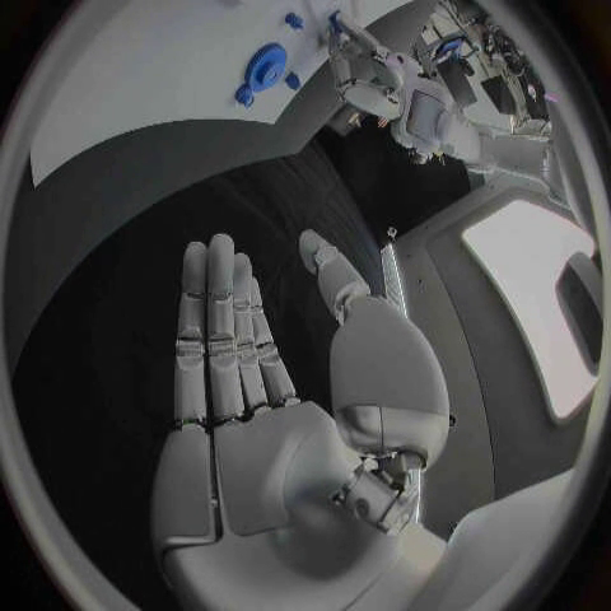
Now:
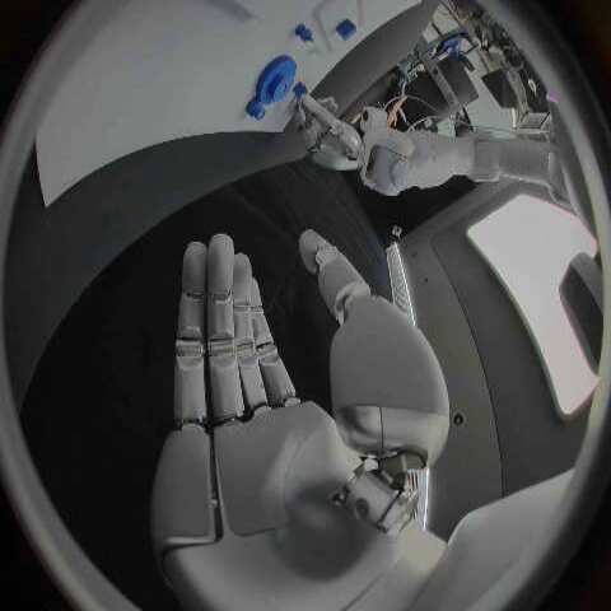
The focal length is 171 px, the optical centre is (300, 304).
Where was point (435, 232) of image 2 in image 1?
[431, 234]
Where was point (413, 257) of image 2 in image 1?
[407, 259]
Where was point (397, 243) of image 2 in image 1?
[392, 244]
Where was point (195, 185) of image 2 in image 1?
[184, 172]
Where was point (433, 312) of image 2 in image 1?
[427, 313]
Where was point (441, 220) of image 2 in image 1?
[436, 223]
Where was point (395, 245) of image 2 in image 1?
[390, 245]
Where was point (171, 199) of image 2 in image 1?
[159, 184]
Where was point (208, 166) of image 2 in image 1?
[197, 153]
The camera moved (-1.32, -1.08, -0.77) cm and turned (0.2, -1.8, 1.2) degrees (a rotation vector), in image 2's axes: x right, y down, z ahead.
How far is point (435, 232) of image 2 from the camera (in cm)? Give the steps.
Match in image 1: (431, 234)
Lens distortion: too large to triangulate
Estimated depth ≈ 184.6 cm
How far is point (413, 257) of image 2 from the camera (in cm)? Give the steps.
Match in image 1: (407, 259)
Lens distortion: too large to triangulate
Estimated depth ≈ 203.1 cm
